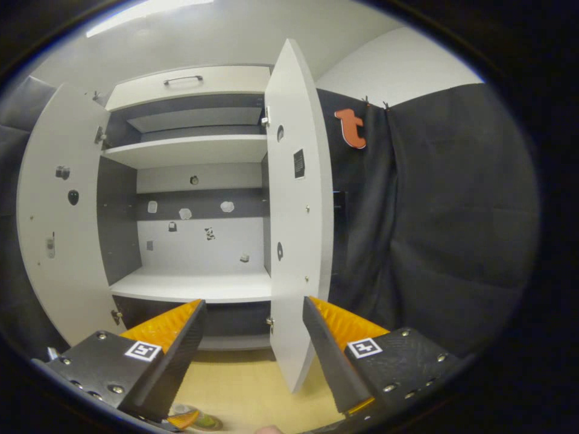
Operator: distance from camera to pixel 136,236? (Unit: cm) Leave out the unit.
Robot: 57.3
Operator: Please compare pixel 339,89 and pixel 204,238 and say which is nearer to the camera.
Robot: pixel 204,238
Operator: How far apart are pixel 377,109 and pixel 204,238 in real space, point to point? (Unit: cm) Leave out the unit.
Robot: 130.7
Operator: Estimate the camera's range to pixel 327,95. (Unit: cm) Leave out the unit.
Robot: 86.1
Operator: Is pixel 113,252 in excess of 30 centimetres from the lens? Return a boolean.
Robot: true
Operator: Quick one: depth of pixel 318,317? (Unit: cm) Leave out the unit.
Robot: 11.3
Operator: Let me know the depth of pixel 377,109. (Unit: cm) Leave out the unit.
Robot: 97.0
